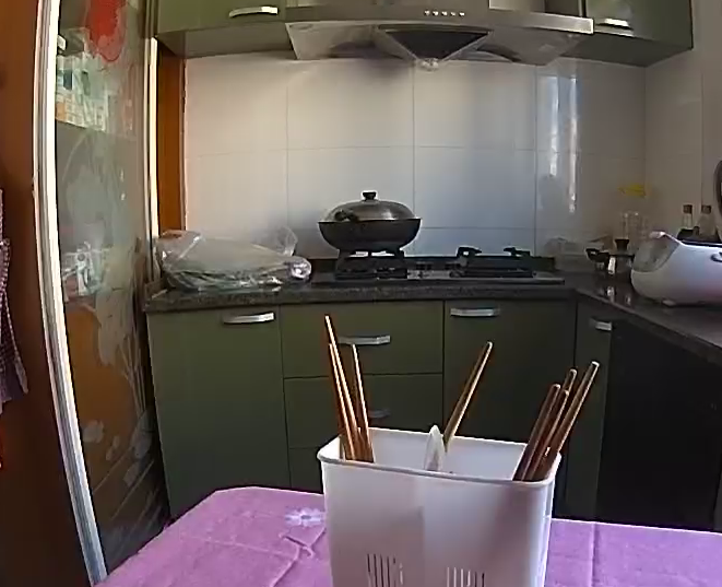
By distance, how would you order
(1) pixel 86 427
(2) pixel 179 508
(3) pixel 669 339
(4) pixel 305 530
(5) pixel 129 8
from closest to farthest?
(4) pixel 305 530, (3) pixel 669 339, (1) pixel 86 427, (5) pixel 129 8, (2) pixel 179 508

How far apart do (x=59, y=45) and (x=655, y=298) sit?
1.563 m

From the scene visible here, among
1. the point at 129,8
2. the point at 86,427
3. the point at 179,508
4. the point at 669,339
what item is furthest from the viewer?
the point at 179,508

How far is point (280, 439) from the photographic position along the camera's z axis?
1.980 metres

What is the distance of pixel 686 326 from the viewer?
1302mm

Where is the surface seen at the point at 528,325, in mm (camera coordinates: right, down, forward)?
(489, 86, 1940)

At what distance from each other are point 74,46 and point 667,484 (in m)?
1.703

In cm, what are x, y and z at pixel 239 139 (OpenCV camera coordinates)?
(-44.2, -57.3, 240.2)

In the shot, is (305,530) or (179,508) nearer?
(305,530)

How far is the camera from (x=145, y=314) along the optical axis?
6.267ft

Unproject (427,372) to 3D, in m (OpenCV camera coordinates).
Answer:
(0.195, 0.229, 1.956)

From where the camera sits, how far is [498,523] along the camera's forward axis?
14.13 inches

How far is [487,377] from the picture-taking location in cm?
196.4

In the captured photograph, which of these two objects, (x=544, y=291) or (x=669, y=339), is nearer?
(x=669, y=339)

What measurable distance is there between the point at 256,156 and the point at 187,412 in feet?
3.182

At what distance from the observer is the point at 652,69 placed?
2.323m

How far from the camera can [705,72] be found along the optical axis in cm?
197.6

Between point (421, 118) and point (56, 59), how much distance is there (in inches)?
55.53

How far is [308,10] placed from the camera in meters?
1.914

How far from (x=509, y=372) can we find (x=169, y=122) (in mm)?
1422

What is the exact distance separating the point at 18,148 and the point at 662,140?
2.068 meters

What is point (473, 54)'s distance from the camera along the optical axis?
2.324m

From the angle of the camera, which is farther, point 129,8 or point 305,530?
point 129,8
